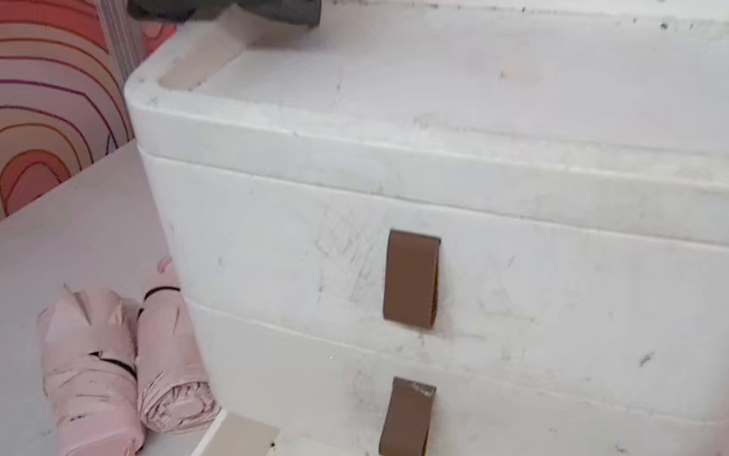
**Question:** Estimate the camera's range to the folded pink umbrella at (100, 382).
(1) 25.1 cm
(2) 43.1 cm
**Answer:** 2

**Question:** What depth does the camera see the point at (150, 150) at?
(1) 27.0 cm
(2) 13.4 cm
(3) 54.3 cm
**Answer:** 1

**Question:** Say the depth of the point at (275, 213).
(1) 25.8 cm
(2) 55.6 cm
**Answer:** 1

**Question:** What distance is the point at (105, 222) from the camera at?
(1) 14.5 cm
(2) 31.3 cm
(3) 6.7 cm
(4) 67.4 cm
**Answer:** 4

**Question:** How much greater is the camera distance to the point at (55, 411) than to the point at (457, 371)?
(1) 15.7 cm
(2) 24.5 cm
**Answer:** 1

